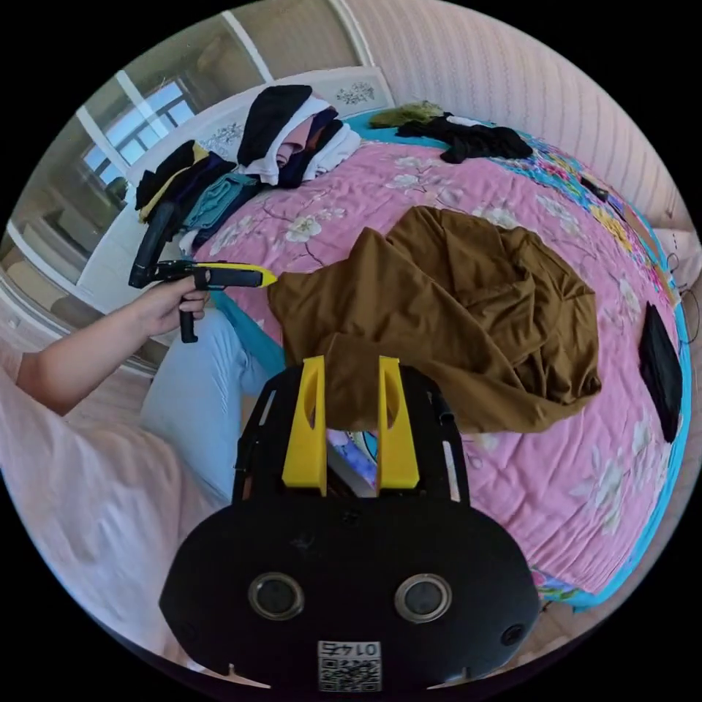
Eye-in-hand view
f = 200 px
| the spot at pixel (211, 333) depth (from camera) | 362 mm |
| the spot at pixel (300, 412) observed depth | 81 mm |
| measured distance the spot at pixel (300, 412) to the spot at pixel (406, 291) | 229 mm |
| the spot at pixel (211, 333) / the spot at pixel (341, 238) distance | 320 mm |
| the spot at pixel (247, 359) camera distance | 461 mm |
| the spot at pixel (247, 359) / the spot at pixel (304, 451) distance | 463 mm |
| measured depth of the spot at pixel (341, 238) | 345 mm |
| the spot at pixel (336, 224) z-depth | 361 mm |
